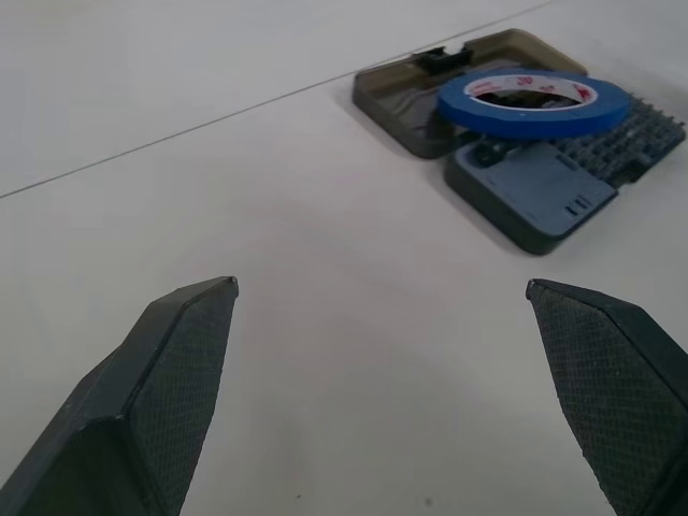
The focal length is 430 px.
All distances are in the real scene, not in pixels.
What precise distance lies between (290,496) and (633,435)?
0.269ft

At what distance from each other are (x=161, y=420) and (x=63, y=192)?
7.42 inches

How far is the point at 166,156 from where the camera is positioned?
0.757ft

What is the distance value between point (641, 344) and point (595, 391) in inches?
0.56

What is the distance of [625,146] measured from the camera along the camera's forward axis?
277 millimetres

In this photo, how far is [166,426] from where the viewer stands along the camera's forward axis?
0.06m

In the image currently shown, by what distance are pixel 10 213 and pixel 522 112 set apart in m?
0.27

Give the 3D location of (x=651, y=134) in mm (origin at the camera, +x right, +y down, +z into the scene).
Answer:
(214, -87, 290)

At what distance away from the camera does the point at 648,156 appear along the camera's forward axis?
27.4cm

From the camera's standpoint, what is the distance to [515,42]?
37.6 cm

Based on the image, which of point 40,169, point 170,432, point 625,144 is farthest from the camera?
point 625,144

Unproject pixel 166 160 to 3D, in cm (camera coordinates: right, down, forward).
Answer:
(-9.7, -5.4, 22.9)

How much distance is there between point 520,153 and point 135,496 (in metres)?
0.26

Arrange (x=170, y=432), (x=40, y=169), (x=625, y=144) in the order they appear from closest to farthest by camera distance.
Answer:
1. (x=170, y=432)
2. (x=40, y=169)
3. (x=625, y=144)

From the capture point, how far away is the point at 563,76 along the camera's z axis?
0.28 m

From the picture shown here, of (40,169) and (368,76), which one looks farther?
(368,76)

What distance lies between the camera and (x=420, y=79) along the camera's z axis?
1.007 ft

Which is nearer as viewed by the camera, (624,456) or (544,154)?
(624,456)

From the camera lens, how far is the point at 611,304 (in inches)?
3.00

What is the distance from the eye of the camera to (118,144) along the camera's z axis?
0.759ft

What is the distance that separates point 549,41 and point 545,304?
42.1cm

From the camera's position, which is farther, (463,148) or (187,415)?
(463,148)

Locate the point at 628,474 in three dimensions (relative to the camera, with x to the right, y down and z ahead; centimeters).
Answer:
(4.5, 3.4, 6.6)
